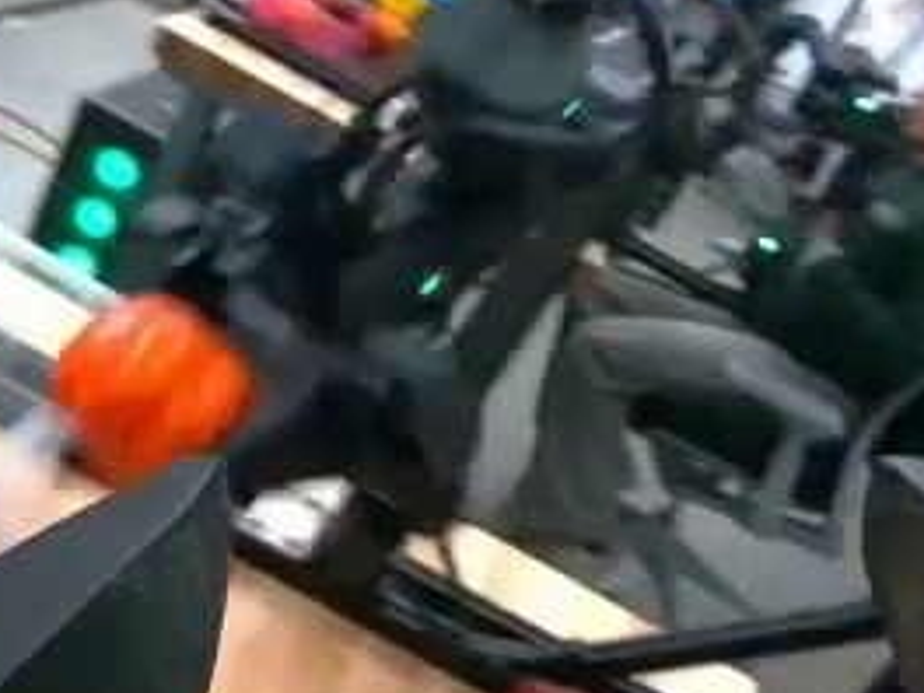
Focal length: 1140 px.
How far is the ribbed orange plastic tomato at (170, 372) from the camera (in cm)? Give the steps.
Real span ≈ 6.7 cm
Edge pixels: (72, 419), (230, 344)
Span in the image = √((230 − 72)² + (419 − 344)²) = 175 px
Distance = focal length × real span / span in the image = 1140 × 6.7 / 175 = 43.6 cm
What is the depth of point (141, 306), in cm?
45.2
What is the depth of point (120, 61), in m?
3.927
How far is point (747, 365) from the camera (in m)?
2.167
